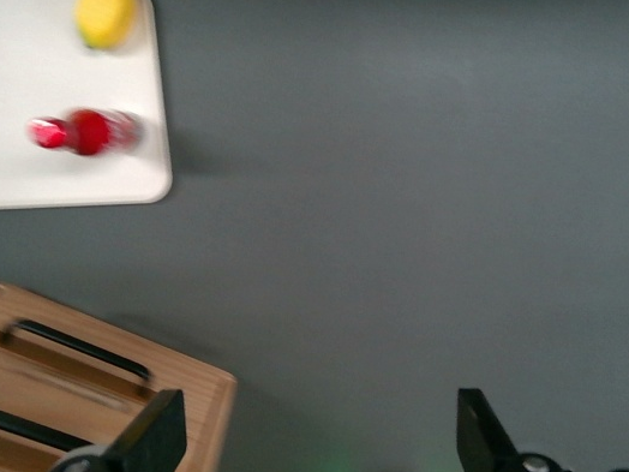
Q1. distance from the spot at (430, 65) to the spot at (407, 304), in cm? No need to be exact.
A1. 32 centimeters

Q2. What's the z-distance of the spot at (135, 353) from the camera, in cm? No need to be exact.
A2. 59 centimeters

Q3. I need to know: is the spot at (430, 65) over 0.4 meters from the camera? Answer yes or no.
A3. Yes

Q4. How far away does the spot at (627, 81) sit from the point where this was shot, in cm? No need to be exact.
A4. 59 centimeters

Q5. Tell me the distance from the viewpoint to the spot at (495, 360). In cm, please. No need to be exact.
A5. 67 centimeters

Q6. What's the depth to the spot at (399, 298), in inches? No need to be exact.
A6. 25 inches

